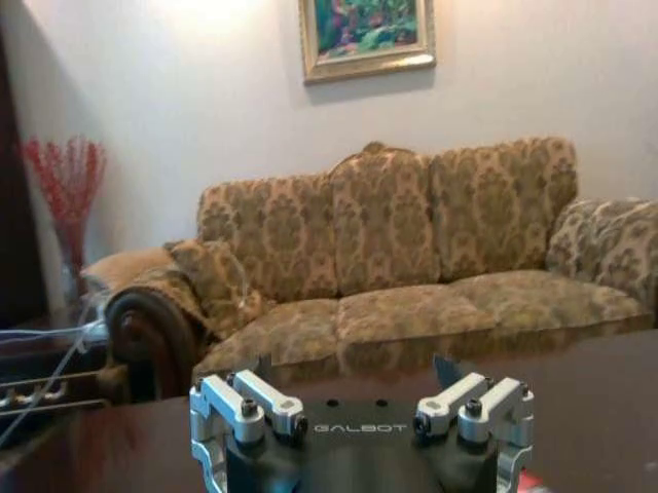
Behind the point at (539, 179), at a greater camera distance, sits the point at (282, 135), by 0.3 meters.
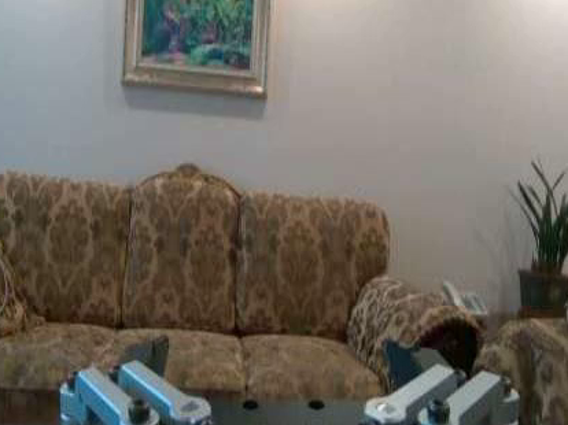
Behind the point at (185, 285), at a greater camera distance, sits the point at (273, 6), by 0.4 meters.
